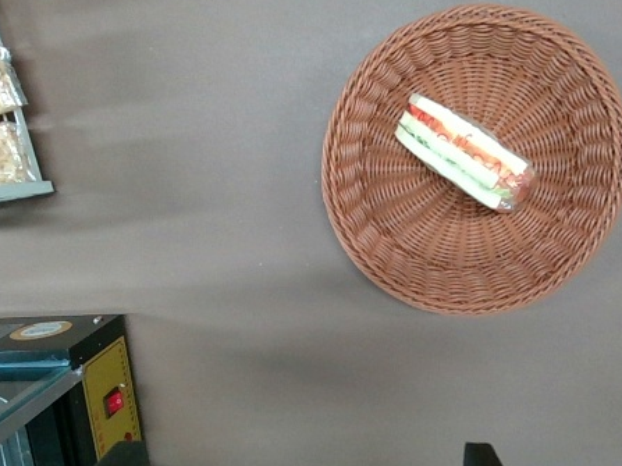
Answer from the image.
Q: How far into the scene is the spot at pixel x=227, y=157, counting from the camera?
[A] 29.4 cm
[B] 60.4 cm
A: B
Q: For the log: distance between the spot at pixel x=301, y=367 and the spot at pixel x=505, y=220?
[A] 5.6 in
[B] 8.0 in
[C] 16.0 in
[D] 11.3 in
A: D
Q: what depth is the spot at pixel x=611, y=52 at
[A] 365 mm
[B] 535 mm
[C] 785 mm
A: B
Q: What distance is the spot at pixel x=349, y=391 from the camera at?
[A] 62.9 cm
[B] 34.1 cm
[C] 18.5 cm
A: A
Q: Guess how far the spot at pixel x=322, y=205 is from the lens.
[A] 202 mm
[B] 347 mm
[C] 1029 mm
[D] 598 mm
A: D
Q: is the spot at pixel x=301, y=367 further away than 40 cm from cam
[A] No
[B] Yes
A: B
